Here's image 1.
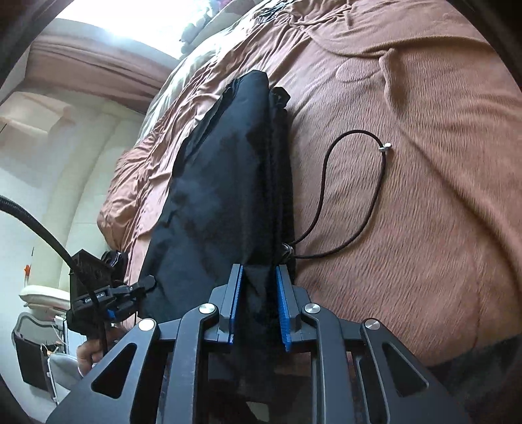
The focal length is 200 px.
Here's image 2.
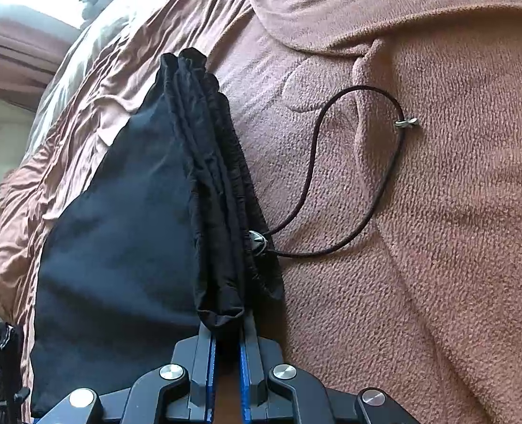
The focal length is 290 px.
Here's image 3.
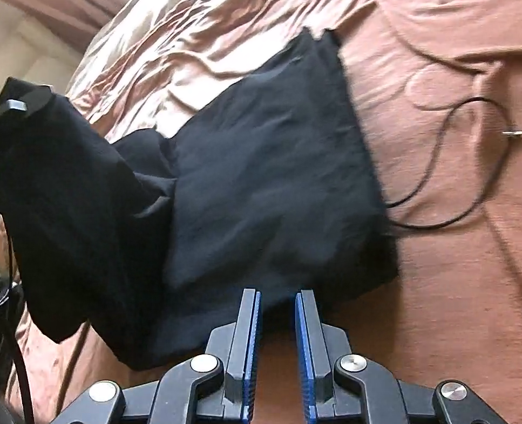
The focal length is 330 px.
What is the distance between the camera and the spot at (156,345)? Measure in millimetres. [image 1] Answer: 60
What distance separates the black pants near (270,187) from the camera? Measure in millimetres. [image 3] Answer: 209
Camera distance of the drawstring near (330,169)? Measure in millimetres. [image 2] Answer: 145
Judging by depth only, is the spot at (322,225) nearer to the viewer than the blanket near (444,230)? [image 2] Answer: no
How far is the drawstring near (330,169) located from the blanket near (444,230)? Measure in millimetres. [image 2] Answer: 64
